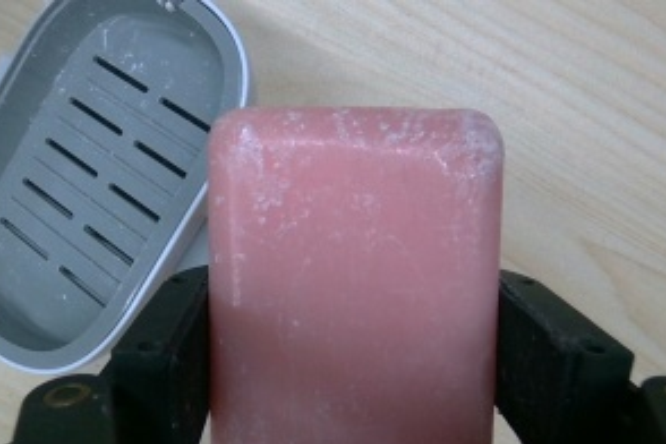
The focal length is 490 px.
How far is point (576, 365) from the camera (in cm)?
6.8
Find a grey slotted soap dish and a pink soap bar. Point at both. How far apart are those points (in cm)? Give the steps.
Grey slotted soap dish: pixel (66, 216), depth ≈ 17.1 cm
Pink soap bar: pixel (356, 191), depth ≈ 7.5 cm
Difference across the image ≈ 9.1 cm
Depth difference = 17.1 − 7.5 = 9.6 cm
Straight-line distance = √(difference across the image² + depth difference²) = √(9.1² + 9.6²) = 13.2 cm
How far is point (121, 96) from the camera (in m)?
0.168
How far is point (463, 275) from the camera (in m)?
0.077
